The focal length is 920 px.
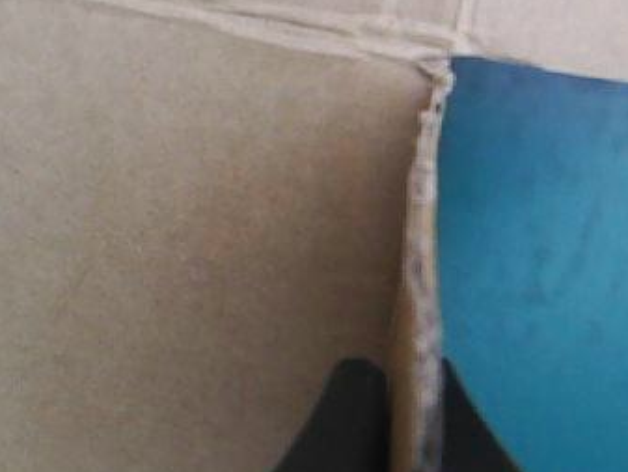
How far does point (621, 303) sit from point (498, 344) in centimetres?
2.5

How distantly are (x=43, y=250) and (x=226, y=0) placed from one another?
0.191 feet

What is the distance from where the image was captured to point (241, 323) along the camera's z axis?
18.0 cm

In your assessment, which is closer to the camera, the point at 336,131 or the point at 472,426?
the point at 472,426

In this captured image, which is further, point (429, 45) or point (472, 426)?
point (429, 45)

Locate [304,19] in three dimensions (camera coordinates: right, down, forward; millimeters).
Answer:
(-2, -38, 162)

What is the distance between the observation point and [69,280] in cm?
17.9

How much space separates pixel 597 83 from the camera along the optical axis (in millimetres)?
162

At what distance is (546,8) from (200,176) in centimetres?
7.0

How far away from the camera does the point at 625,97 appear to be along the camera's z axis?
6.41 inches

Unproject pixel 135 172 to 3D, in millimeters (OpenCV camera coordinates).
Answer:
(-33, -12, 172)

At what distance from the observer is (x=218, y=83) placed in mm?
166

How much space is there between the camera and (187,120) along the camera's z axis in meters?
0.168

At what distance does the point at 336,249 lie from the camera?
17.5 centimetres

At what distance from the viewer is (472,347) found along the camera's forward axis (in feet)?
0.588

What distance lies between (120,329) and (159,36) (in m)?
0.057

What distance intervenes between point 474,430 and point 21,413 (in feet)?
0.384

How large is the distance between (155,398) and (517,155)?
85mm

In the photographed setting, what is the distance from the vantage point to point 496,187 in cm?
16.9

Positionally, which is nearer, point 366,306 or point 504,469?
point 504,469

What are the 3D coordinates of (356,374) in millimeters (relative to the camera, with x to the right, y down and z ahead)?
(5, 17, 114)
